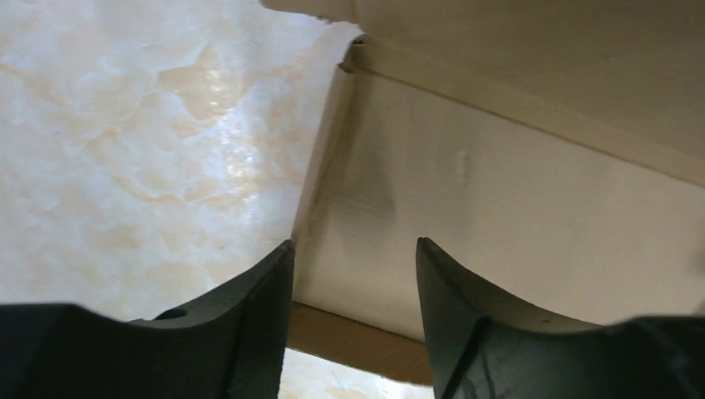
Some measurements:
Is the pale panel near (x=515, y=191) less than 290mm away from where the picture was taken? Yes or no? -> yes
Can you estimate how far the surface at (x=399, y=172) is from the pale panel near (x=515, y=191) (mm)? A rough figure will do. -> about 55mm
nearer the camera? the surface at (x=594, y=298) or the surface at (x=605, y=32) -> the surface at (x=605, y=32)
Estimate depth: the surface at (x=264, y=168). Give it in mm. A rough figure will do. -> about 172mm
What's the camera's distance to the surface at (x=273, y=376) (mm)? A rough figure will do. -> about 106mm
